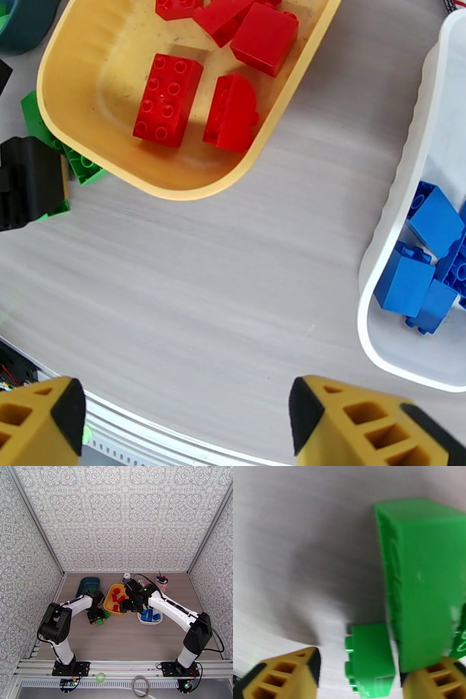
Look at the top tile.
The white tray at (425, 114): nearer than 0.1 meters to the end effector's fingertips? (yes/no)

No

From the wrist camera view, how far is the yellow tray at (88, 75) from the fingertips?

9.3 inches

